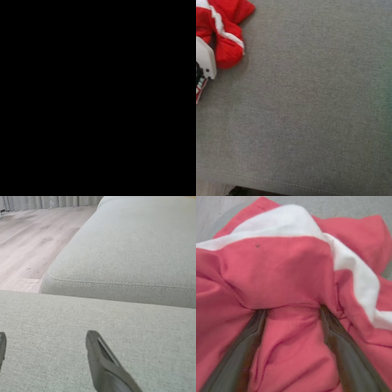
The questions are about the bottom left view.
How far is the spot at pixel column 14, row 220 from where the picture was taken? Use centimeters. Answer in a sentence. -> From where the picture was taken, the spot at pixel column 14, row 220 is about 287.8 centimeters away.
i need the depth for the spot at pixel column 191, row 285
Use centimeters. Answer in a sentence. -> The estimated depth of the spot at pixel column 191, row 285 from the camera is 46.3 centimeters.
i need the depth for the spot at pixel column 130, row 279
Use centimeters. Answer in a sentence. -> From where the picture was taken, the spot at pixel column 130, row 279 is about 48.0 centimeters away.
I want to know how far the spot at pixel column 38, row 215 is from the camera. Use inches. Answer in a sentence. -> In camera coordinates, the spot at pixel column 38, row 215 has a depth of 120.9 inches.
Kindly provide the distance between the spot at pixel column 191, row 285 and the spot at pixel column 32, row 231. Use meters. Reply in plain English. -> Straight-line distance, the spot at pixel column 191, row 285 to the spot at pixel column 32, row 231: 2.158 meters.
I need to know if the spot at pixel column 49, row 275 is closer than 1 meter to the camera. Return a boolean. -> true
